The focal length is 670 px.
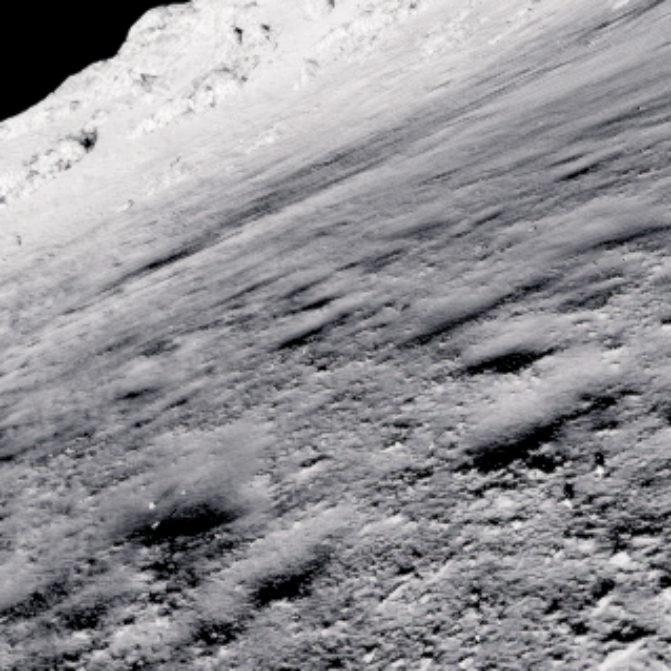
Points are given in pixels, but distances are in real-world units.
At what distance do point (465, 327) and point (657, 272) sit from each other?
5.04 feet

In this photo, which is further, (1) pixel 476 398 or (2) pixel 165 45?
(2) pixel 165 45

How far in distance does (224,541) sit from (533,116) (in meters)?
13.3

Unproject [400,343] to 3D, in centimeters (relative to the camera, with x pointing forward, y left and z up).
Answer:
(571, -58, -8)

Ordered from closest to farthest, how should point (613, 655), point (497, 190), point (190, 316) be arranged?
point (613, 655) < point (497, 190) < point (190, 316)

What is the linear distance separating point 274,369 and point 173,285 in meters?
11.0

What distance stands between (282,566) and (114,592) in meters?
1.20

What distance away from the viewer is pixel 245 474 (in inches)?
189

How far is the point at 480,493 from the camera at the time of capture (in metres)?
3.30

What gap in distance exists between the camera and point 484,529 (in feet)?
9.99

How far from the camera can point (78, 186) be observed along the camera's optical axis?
201 ft

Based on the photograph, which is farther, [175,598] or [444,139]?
[444,139]

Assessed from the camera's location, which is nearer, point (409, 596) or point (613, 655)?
point (613, 655)

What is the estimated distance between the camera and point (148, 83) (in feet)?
220

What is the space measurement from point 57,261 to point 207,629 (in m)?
47.4

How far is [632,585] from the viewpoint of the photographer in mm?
2333

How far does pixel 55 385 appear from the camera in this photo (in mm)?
11622

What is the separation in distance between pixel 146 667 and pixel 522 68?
94.1 ft

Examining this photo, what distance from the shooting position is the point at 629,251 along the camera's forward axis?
16.9 feet

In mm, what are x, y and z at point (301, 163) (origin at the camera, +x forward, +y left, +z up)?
(36272, 1433, 8894)

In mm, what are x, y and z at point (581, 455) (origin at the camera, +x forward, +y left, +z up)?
(3169, -1230, -599)

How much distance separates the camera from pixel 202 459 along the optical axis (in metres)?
5.46

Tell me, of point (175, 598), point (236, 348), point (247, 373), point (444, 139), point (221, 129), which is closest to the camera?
point (175, 598)
